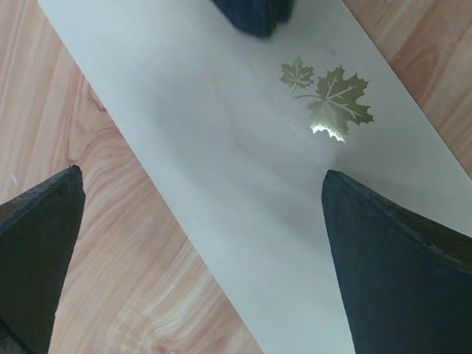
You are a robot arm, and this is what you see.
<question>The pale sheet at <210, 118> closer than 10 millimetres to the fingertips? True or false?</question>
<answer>false</answer>
